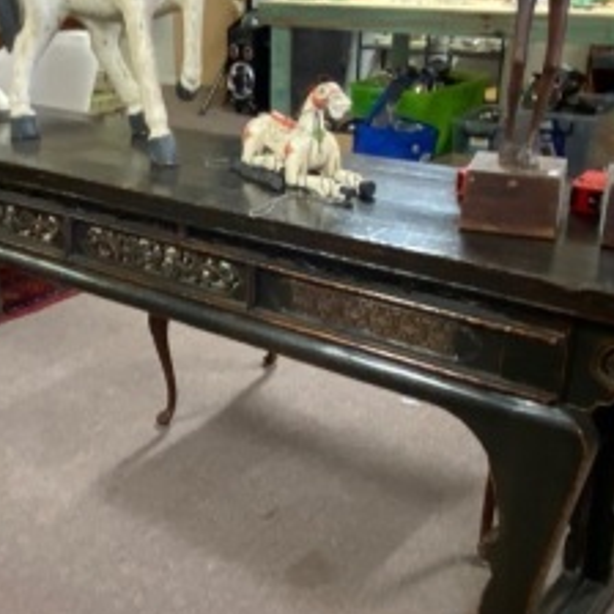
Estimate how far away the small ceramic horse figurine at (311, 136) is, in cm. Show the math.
Opposite edges: (245, 125), (373, 200)
Actual size ≈ 23.9 cm
Apparent size = √((373 - 245)² + (200 - 125)²) = 148 px
Focal length ≈ 890 px
Depth = focal length × actual size / apparent size = 890 × 23.9 / 148 = 143.7 cm
